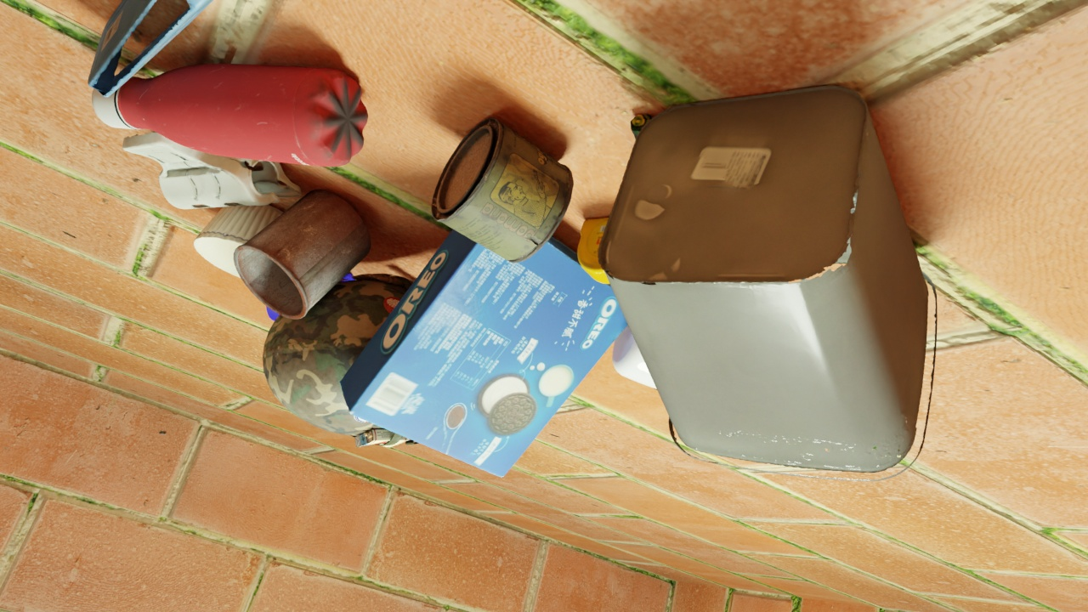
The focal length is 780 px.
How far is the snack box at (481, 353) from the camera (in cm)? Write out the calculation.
Opposite edges: (561, 244), (407, 440)
True size parallel to the image plane ≈ 24.3 cm
Size in the image = √((561 − 407)² + (440 − 244)²) = 249 px
Depth = focal length × true size ÷ size in the image = 780 × 24.3 ÷ 249 = 76.1 cm
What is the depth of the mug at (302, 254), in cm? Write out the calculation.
Opposite edges: (256, 296), (352, 205)
True size parallel to the image plane ≈ 13.5 cm
Size in the image = √((352 − 256)² + (296 − 205)²) = 132 px
Depth = focal length × true size ÷ size in the image = 780 × 13.5 ÷ 132 = 79.8 cm
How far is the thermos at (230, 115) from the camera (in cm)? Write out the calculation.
Opposite edges: (94, 106), (367, 118)
True size parallel to the image plane ≈ 22.0 cm
Size in the image = √((367 − 94)² + (118 − 106)²) = 273 px
Depth = focal length × true size ÷ size in the image = 780 × 22.0 ÷ 273 = 62.9 cm
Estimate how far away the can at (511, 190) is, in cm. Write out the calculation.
Opposite edges: (448, 160), (558, 225)
True size parallel to the image plane ≈ 10.0 cm
Size in the image = √((558 − 448)² + (225 − 160)²) = 128 px
Depth = focal length × true size ÷ size in the image = 780 × 10.0 ÷ 128 = 60.9 cm
